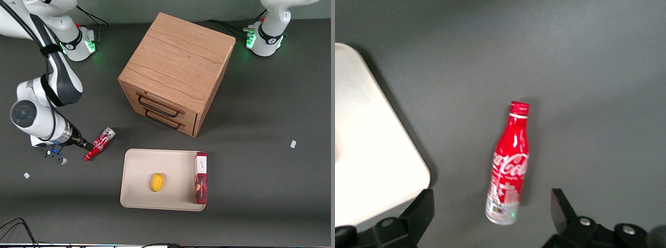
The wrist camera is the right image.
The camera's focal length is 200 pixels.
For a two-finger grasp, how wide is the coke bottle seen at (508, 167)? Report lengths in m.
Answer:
0.050
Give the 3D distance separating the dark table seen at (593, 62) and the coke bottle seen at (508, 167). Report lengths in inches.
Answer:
8.0
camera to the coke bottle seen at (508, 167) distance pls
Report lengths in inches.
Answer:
11.0
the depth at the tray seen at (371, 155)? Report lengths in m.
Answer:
0.322
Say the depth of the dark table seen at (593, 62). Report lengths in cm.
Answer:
30.1
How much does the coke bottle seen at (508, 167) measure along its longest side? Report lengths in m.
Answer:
0.185
